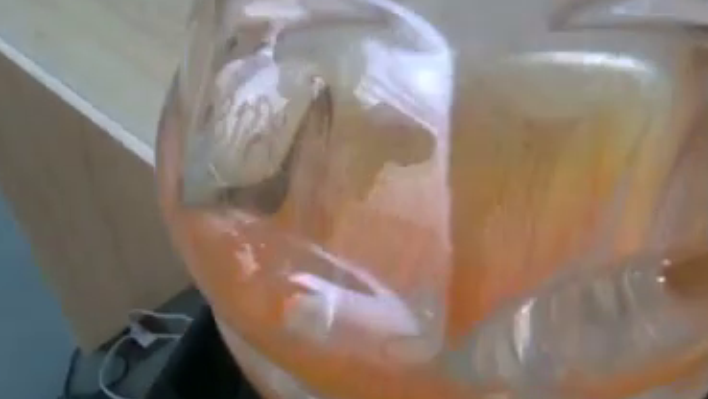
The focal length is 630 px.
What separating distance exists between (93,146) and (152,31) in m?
0.62

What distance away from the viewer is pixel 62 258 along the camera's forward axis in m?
1.24

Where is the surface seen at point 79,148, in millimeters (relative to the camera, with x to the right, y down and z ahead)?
(-487, -88, 1155)

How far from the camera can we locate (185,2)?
663 mm

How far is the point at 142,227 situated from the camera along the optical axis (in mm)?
1337

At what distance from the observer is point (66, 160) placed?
45.20 inches

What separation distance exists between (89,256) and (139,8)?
2.510ft

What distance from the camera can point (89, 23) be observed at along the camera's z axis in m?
0.63

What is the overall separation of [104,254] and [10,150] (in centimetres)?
30.7

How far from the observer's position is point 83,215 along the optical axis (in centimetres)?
122.6

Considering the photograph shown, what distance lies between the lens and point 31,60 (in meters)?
0.58

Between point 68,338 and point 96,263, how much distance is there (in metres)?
0.25

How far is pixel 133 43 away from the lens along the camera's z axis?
1.983 feet

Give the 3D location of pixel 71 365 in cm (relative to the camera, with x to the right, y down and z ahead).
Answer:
(-61.2, 36.3, 138.2)

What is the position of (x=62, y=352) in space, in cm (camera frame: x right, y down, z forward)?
(-64.3, 34.0, 140.8)

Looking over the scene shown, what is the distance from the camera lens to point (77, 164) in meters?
1.17

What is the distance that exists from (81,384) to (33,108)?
61.4 cm
